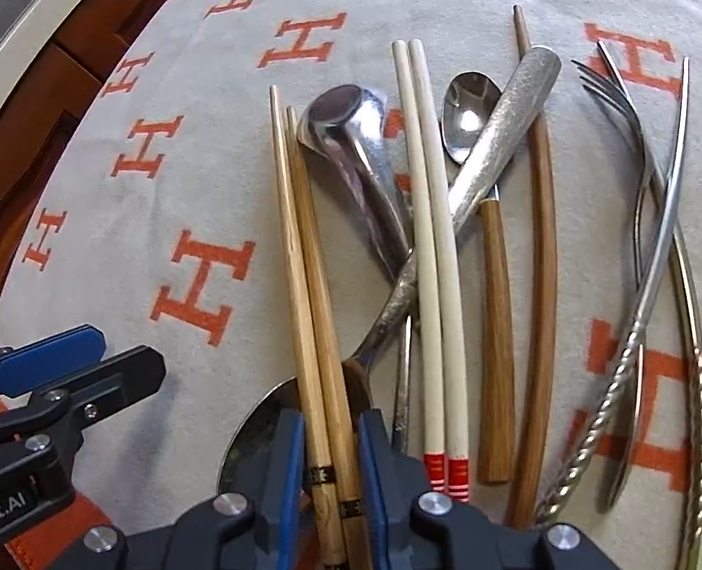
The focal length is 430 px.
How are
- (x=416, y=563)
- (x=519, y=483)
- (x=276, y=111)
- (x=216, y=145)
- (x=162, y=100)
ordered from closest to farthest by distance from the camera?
(x=416, y=563)
(x=519, y=483)
(x=276, y=111)
(x=216, y=145)
(x=162, y=100)

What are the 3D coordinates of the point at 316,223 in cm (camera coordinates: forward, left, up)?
(15.3, 1.3, 2.3)

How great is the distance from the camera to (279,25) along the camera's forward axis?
22.7cm

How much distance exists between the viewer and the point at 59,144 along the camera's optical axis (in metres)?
0.352

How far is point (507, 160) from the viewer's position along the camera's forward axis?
0.135m

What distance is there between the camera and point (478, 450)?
4.58 inches

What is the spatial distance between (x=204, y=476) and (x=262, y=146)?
14.7 cm

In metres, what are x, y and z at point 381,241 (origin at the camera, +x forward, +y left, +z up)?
(0.140, -0.010, 0.015)

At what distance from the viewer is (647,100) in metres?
0.133

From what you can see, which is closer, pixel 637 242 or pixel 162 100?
pixel 637 242

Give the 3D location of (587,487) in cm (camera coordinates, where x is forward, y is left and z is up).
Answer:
(10.1, -7.2, -5.9)

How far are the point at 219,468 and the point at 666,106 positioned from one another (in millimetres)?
226

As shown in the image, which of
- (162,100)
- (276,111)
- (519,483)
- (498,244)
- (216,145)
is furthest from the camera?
(162,100)

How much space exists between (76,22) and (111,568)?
484mm

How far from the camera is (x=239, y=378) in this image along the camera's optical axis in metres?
0.153

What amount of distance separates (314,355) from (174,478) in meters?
0.083

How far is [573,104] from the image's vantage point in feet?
0.473

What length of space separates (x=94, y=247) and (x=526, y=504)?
0.245 metres

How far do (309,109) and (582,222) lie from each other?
0.366 ft

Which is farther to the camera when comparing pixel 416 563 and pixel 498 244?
pixel 498 244

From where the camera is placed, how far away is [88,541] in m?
0.057

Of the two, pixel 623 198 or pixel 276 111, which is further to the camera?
pixel 276 111

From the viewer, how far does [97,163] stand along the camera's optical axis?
247mm
